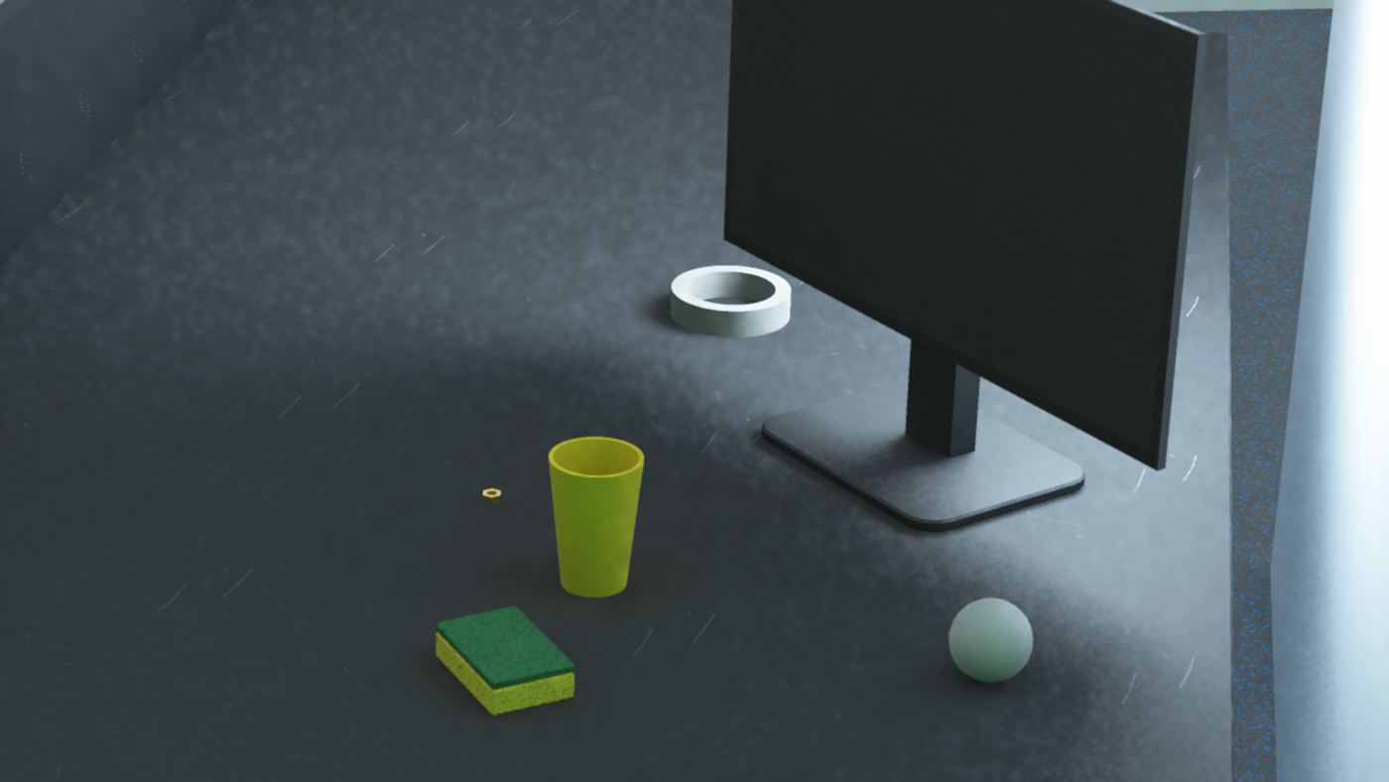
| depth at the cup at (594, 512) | 2.36m |
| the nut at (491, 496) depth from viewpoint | 2.52m |
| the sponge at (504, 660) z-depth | 2.25m |
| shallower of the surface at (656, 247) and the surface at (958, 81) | The surface at (958, 81) |
